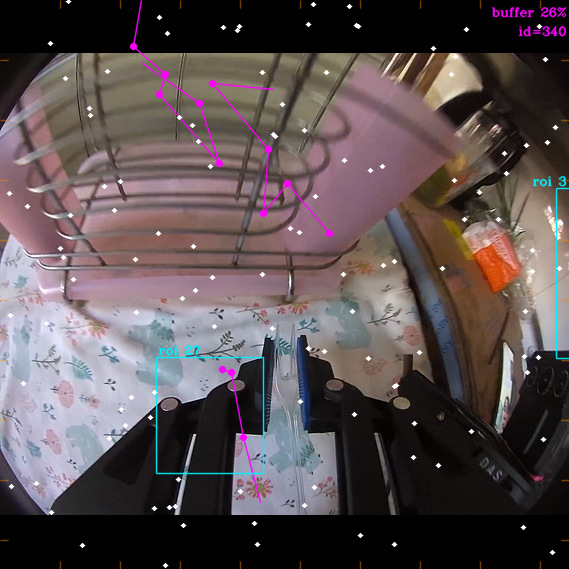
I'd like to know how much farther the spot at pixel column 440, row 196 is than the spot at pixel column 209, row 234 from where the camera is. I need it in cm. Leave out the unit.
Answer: 14.2
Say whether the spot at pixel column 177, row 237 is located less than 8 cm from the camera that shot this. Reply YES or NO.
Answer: NO
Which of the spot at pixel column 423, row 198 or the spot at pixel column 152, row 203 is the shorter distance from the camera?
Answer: spot at pixel column 152, row 203
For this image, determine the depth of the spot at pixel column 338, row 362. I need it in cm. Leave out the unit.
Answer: 17.6
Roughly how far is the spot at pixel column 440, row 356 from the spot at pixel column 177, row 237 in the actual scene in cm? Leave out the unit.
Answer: 33.9
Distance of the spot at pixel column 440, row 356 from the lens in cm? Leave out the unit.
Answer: 24.1
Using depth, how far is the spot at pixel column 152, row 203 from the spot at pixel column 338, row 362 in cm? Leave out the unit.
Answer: 20.2
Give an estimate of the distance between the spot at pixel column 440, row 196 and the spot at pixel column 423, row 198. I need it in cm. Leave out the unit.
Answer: 4.3
